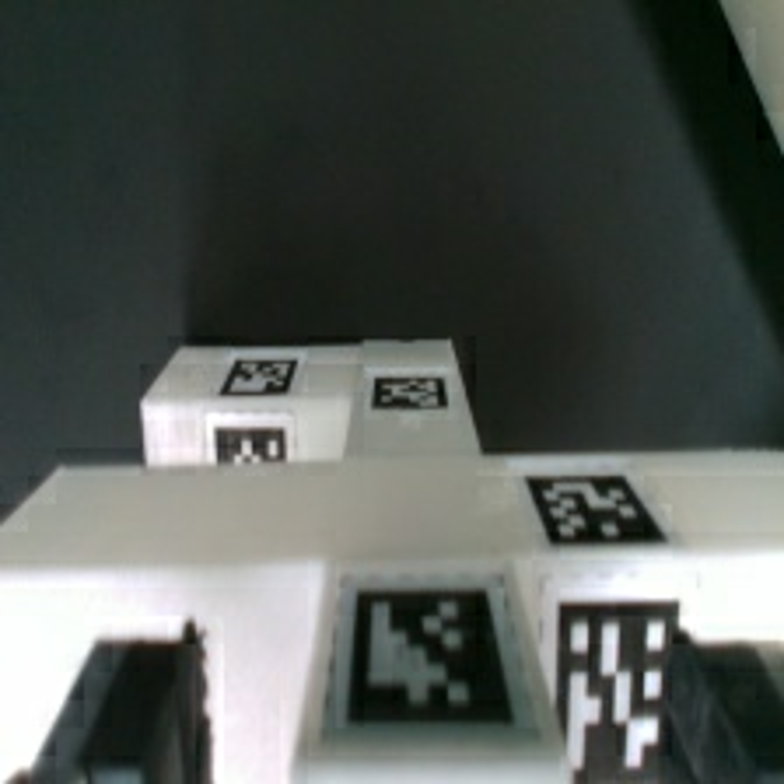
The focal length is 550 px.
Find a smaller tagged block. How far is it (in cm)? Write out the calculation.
Pixel: (309, 404)
Endpoints: (141, 406), (351, 406)
Size in pixels = 351 - 141 = 210 px
Physical size ≈ 4.9 cm
Depth = focal length · physical size / size in pixels = 550 · 4.9 / 210 = 12.8 cm
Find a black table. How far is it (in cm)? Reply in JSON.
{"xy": [386, 176], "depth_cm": 17.6}
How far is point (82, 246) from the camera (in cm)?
17.9
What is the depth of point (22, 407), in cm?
18.6
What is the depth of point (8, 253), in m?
0.18
